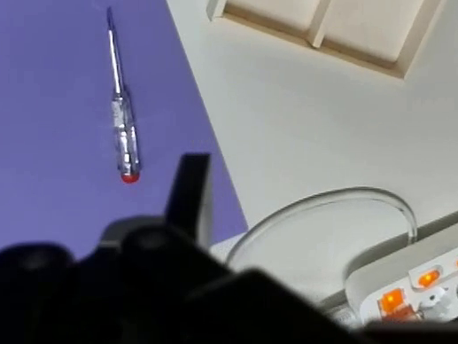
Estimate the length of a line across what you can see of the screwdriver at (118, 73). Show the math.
Real size ≈ 14.0 cm
Opposite edges: (112, 12), (130, 183)
Apparent size = √((130 − 112)² + (183 − 12)²) = 172 px
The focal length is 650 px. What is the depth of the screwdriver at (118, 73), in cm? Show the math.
Distance from the camera = focal length × real size ÷ apparent size = 650 × 14.0 ÷ 172 = 52.9 cm
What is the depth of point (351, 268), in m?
0.64
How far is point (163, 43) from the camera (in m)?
0.52
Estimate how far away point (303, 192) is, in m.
0.60
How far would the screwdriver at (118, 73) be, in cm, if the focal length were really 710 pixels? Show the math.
Distance from the camera = focal length × real size ÷ apparent size = 710 × 14.0 ÷ 172 = 57.8 cm
